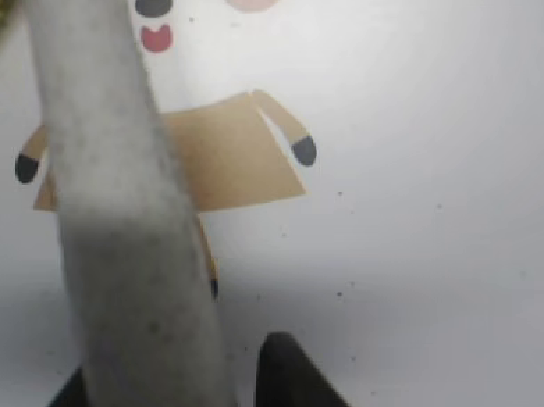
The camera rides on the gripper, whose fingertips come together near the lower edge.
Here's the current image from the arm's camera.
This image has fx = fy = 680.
How far is the handle at column 114, row 182 from me, looking through this camera in inches? Round it. Say it as you would aloud.
Three inches
Point the gripper at the handle at column 114, row 182: going by the camera picture, up or down?
Up
